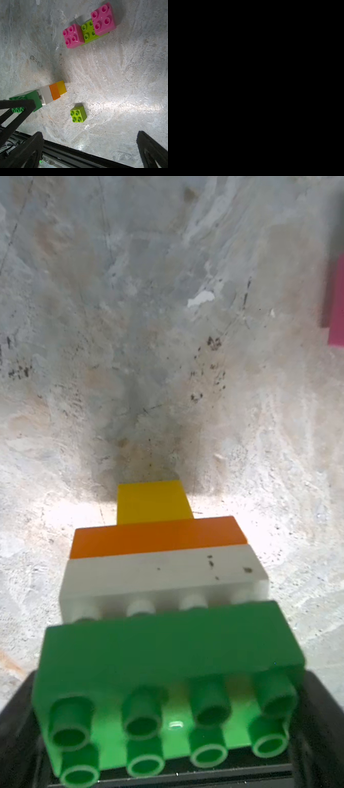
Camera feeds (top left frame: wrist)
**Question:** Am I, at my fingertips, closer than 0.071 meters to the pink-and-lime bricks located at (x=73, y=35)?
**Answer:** No

